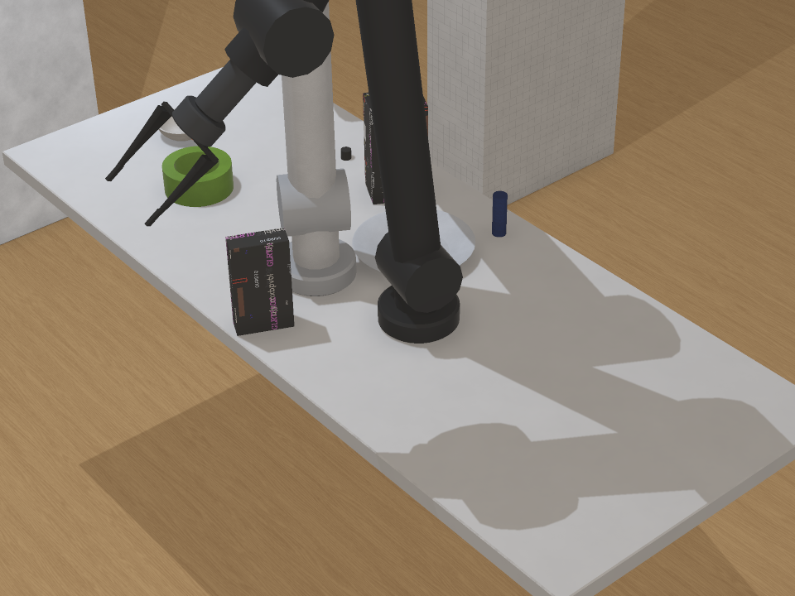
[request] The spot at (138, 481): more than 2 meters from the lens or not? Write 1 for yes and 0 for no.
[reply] 1
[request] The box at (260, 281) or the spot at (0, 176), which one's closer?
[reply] The box at (260, 281).
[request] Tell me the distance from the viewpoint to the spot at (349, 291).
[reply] About 2.52 meters.
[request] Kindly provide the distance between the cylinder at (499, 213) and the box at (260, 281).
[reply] About 0.44 meters.
